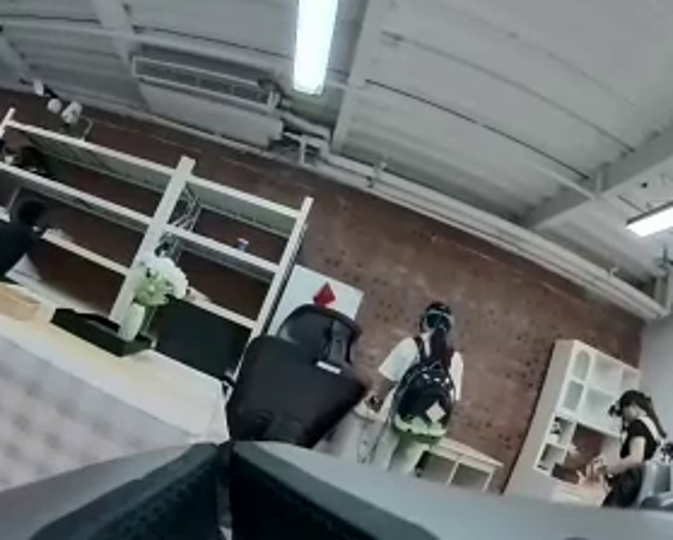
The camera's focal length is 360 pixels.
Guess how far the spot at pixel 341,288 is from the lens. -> Around 2.576 m.
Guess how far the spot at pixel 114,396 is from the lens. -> Around 0.511 m.
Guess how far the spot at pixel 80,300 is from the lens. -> Around 2.730 m.
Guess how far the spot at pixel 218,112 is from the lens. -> Around 2.830 m.
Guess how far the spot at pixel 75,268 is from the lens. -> Around 2.770 m.
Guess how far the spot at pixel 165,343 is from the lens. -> Around 1.920 m.
